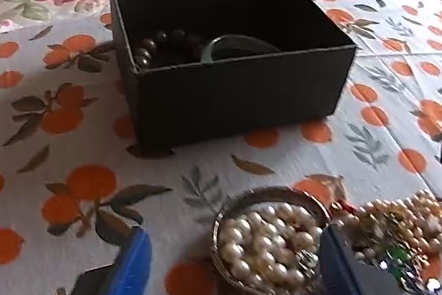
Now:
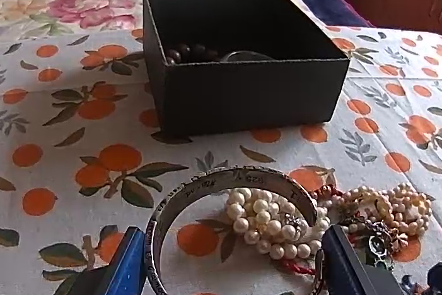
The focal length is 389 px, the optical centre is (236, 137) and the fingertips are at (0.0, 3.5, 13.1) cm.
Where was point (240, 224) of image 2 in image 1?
[238, 267]
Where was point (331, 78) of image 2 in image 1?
[335, 69]
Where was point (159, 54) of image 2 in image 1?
[127, 56]
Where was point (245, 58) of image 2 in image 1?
[232, 50]
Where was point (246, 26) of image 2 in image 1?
[230, 5]
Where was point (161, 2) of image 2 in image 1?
out of view
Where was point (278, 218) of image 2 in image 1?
[283, 260]
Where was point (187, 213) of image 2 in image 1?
[175, 251]
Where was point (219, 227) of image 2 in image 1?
[213, 267]
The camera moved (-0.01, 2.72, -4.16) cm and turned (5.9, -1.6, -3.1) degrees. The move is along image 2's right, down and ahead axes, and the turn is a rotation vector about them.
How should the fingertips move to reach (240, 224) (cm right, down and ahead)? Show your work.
Match in image 1: (238, 267)
Lens distortion: small
Corrected for the turn = (238, 267) rotated by (-5.9, 1.6, 3.1) degrees = (241, 314)
Disparity in y = 314 - 224 = 90 px
Pixels from centre = 314 - 137 = 177 px
Depth = (focal length · move down - pixels from centre · move ahead) / disparity = (389 · 2.72 - 177 · (-4.16)) / 90 = (1058.08 - (-736.32)) / 90 = 1794.4 / 90 = 19.9 cm
Right of the camera = (x - centre x) · depth / focal length = (240 - 236) · 19.9 / 389 = 0.2 cm
Down from the camera = (y - centre y) · depth / focal length = (224 - 137) · 19.9 / 389 = 4.5 cm
From the fingertips = (right, down, depth) - fingertips = (0.2, 4.5, 19.9) - (0.0, 3.5, 13.1) = (0.2, 1.0, 6.8) cm
Is that point where the fingertips would close? no
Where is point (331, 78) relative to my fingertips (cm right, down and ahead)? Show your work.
Match in image 1: (335, 69)
Lens distortion: small
Corrected for the turn = (335, 69) rotated by (-5.9, 1.6, 3.1) degrees = (348, 115)
Disparity in y = 115 - 78 = 37 px
Pixels from centre = 115 - 137 = -22 px
Depth = (focal length · move down - pixels from centre · move ahead) / disparity = (389 · 2.72 - (-22) · (-4.16)) / 37 = (1058.08 - 91.52) / 37 = 966.56 / 37 = 26.1 cm
Right of the camera ≈ 6.7 cm
Down from the camera ≈ -4.1 cm
From the fingertips = (right, down, depth) - fingertips = (6.7, -4.1, 26.1) - (0.0, 3.5, 13.1) = (6.7, -7.6, 13.0) cm
Is that point where the fingertips would close? no
